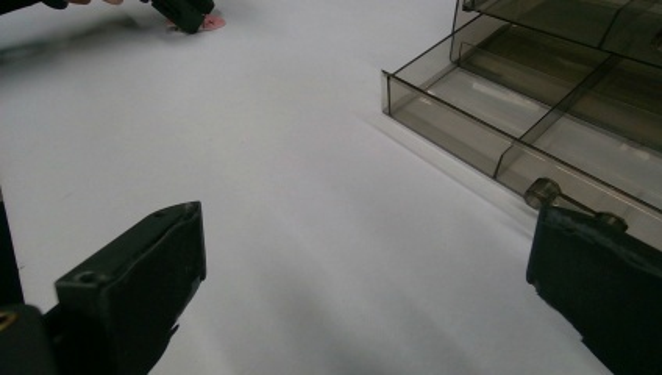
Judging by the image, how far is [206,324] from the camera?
0.474 feet

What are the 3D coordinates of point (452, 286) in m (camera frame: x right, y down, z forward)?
(0.050, 0.041, 0.140)

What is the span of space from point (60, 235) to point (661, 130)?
1.054 feet

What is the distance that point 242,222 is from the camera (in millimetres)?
175

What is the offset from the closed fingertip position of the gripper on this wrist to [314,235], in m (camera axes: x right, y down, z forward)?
(-0.016, 0.017, 0.052)

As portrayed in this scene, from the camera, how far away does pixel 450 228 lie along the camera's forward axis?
0.156m

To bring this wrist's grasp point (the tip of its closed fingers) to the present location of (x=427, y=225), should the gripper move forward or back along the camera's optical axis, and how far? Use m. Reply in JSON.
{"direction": "forward", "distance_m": 0.046}

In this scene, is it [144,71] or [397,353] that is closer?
[397,353]

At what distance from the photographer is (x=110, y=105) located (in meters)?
0.261

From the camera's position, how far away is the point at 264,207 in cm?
17.9

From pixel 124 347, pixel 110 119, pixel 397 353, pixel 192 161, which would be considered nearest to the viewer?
pixel 124 347

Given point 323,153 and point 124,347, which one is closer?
point 124,347

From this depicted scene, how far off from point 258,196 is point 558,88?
0.617 ft

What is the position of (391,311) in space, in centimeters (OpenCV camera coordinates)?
(2.5, 5.0, 13.7)

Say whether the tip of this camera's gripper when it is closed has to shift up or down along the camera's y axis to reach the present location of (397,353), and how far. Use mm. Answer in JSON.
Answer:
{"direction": "down", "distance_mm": 56}

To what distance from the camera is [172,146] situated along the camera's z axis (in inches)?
8.66

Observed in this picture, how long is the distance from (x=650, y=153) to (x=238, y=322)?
0.211 metres

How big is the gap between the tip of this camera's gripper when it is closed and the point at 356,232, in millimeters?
52

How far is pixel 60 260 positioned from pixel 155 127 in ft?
0.333

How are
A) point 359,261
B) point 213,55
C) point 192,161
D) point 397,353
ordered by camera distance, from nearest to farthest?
point 397,353 → point 359,261 → point 192,161 → point 213,55

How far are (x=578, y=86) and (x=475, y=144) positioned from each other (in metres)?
0.077

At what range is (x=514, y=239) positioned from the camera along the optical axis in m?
0.149

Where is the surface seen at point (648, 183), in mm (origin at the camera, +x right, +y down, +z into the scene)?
(147, -2, 155)

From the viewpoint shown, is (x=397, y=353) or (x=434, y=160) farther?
(x=434, y=160)

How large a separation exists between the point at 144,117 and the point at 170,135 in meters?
0.036

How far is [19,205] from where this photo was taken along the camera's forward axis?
206mm

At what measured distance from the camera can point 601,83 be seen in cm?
19.8
